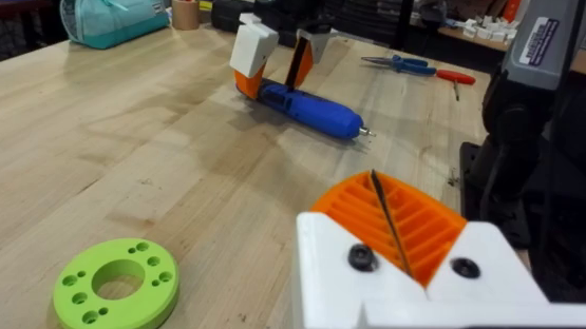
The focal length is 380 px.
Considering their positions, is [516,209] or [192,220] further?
[516,209]

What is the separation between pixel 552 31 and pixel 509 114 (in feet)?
0.286

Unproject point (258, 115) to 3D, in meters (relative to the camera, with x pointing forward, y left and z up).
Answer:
(0.576, 0.053, 0.074)

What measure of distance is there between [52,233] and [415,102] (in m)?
0.597

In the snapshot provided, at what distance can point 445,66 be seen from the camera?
35.42 inches

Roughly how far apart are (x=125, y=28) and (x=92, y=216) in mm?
472

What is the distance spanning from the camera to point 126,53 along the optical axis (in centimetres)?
68.8

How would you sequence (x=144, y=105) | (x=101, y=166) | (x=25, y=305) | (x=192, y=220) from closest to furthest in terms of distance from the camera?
(x=25, y=305) → (x=192, y=220) → (x=101, y=166) → (x=144, y=105)

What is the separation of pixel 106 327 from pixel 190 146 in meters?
0.262

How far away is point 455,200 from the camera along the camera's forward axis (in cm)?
48.2

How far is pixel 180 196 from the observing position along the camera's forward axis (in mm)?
409

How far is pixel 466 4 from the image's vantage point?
1.840 meters

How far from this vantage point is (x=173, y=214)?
0.386 m

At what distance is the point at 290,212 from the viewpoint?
1.365 feet

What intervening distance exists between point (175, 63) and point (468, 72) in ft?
2.121

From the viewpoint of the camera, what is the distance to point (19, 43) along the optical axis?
2.110m

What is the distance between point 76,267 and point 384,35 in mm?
2175

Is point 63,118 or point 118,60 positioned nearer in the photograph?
point 63,118

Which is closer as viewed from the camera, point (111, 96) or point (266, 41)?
point (266, 41)

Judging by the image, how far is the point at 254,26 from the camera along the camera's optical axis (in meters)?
0.454

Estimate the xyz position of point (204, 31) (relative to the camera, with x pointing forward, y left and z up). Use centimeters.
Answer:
(84.9, 19.7, 29.7)

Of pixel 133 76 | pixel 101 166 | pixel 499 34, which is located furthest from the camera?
pixel 499 34

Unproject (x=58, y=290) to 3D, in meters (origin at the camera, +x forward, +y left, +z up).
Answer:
(0.277, 0.173, -0.093)
